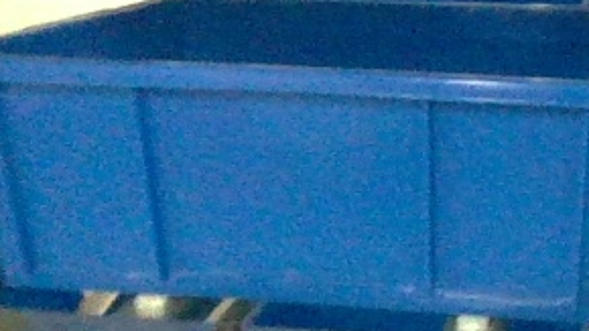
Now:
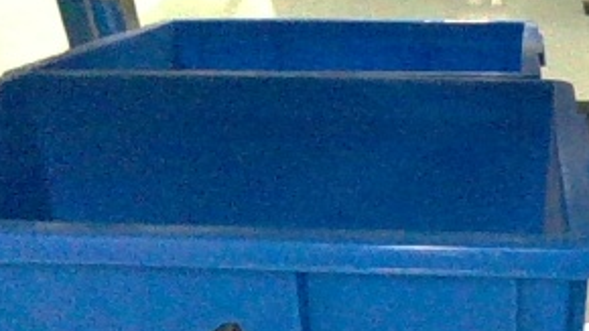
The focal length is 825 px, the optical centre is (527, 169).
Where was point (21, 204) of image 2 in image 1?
hidden
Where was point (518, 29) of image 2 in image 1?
out of view
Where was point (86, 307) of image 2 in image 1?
[274, 126]
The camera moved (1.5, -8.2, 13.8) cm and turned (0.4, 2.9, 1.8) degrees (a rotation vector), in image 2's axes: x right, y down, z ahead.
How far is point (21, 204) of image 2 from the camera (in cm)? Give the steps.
In image 1: hidden, so can't triangulate
Depth ≈ 67.7 cm
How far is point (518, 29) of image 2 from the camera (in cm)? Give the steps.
In image 1: out of view, so can't triangulate
Depth ≈ 99.7 cm
